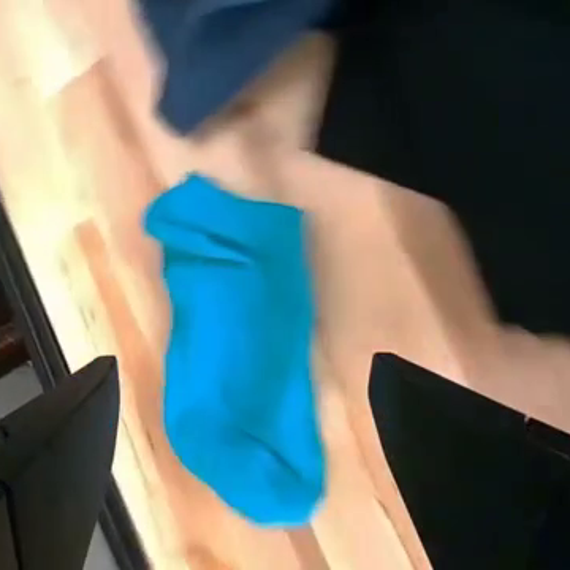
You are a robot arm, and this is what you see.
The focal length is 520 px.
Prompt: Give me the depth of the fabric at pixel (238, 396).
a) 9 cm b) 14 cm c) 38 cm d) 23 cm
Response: d

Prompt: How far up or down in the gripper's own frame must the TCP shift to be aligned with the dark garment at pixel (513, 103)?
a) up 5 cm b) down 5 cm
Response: a

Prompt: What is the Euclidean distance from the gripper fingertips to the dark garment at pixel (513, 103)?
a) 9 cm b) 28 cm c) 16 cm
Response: c

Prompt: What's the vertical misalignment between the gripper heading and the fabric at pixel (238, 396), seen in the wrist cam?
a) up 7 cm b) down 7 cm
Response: b

